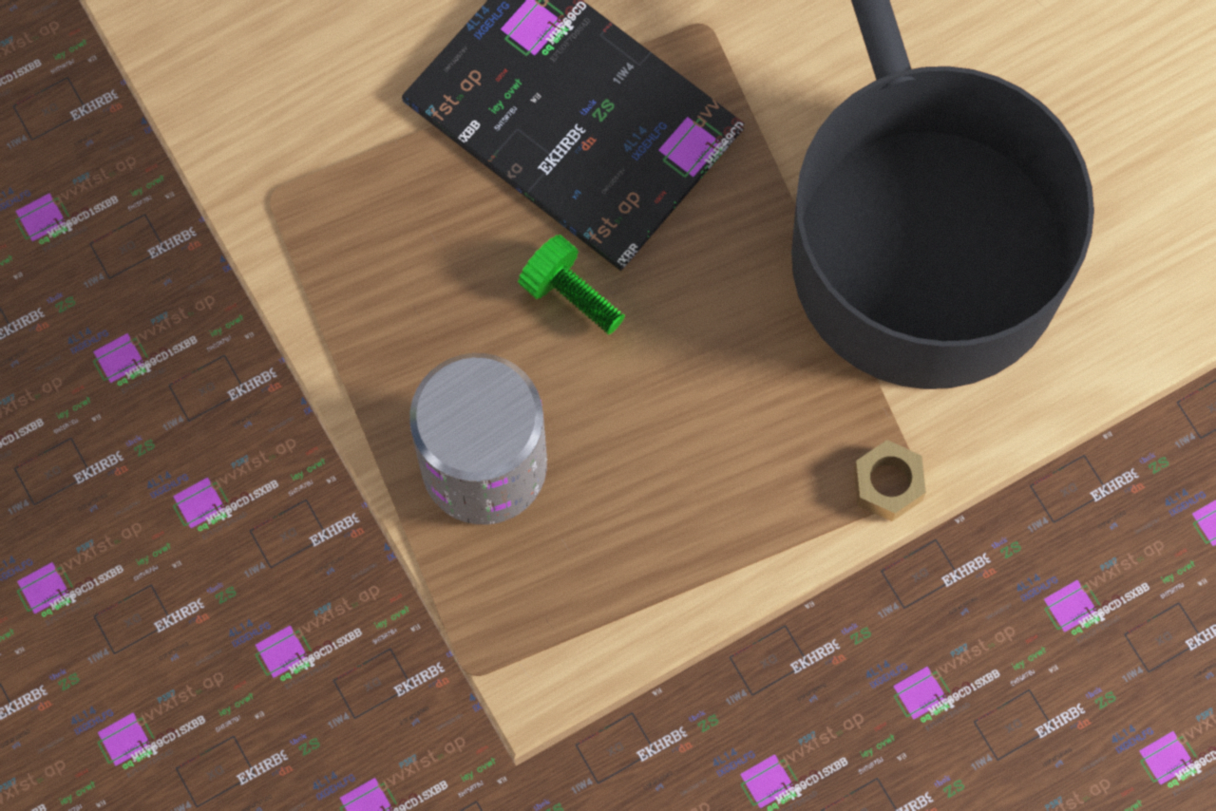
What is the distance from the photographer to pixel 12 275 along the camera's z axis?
2675 mm

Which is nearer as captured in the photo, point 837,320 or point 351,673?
point 837,320

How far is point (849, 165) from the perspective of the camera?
5.953 ft

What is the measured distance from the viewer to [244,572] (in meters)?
2.600

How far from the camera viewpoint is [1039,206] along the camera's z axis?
5.929 ft

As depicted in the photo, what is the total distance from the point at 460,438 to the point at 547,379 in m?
0.136

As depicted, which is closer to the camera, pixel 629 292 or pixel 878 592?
pixel 629 292

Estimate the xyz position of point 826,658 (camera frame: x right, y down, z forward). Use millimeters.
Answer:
(188, 218, 2577)

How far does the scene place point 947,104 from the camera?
1779 millimetres

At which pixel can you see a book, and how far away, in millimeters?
[575, 118], 1817 millimeters

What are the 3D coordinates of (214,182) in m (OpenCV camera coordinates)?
(-0.239, -0.135, 1.820)

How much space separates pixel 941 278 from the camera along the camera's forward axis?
5.888 feet

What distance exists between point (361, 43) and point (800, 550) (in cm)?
41.5

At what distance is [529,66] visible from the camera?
182.7 cm

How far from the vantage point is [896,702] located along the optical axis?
8.421 ft

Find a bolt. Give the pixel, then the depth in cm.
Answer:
[561, 278], 177.3 cm

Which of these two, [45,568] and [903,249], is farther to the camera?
[45,568]

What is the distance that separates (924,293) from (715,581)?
8.48 inches

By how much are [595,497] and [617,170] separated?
20.1cm
